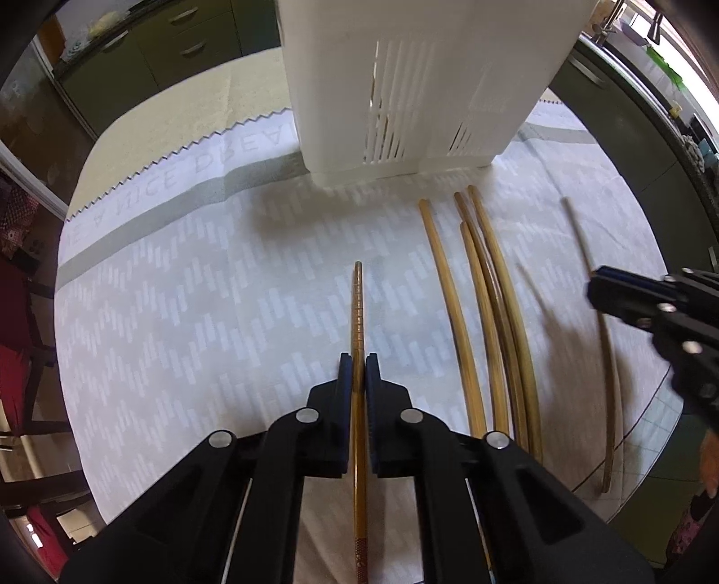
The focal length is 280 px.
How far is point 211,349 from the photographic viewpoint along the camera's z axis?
5.14 inches

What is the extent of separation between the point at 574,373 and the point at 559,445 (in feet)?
0.159

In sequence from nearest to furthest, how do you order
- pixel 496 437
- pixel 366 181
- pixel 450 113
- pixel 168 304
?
1. pixel 496 437
2. pixel 450 113
3. pixel 168 304
4. pixel 366 181

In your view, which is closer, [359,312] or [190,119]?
[359,312]

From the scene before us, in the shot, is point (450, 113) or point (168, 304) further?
point (168, 304)

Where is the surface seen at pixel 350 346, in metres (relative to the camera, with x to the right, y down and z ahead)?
(-0.003, 0.025, 0.135)

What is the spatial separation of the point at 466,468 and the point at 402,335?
80mm

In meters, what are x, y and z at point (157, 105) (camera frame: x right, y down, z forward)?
(-0.220, -0.210, 0.189)

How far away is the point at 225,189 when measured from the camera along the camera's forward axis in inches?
6.16

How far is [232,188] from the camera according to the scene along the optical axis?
15.7 centimetres

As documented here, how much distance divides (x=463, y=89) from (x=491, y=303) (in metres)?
0.115

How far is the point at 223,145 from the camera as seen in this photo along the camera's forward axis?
0.549 feet

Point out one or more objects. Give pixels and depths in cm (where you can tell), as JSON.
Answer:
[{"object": "darker chopstick", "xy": [608, 395]}, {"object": "brown chopstick", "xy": [358, 306], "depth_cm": 13.9}, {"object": "pale patterned cloth", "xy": [202, 292], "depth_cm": 13.8}, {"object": "white slotted utensil holder", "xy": [405, 90], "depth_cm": 9.3}]

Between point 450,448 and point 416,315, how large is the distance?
0.083 meters

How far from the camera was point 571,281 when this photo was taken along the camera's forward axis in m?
0.151

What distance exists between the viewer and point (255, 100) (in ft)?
0.602

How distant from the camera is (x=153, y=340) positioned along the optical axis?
0.422ft

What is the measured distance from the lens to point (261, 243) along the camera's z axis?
5.78 inches
